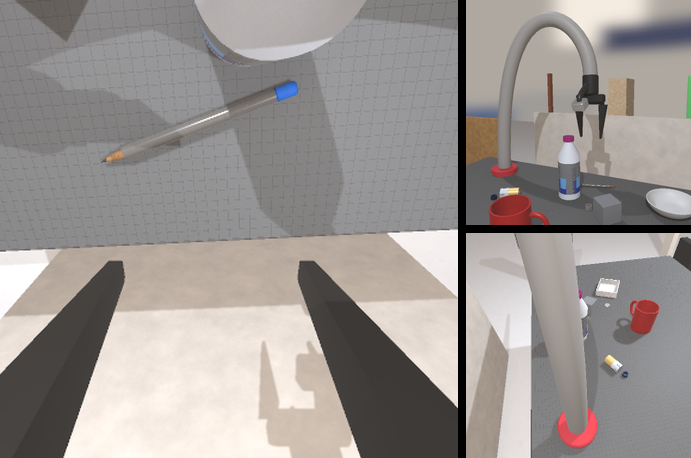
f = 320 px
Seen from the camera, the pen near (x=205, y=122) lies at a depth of 220 millimeters.
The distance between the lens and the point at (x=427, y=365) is 578 millimeters.
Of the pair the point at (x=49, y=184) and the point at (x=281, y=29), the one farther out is the point at (x=49, y=184).
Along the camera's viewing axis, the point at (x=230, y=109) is 218 millimeters out.
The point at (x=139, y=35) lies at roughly 203 millimeters from the camera.
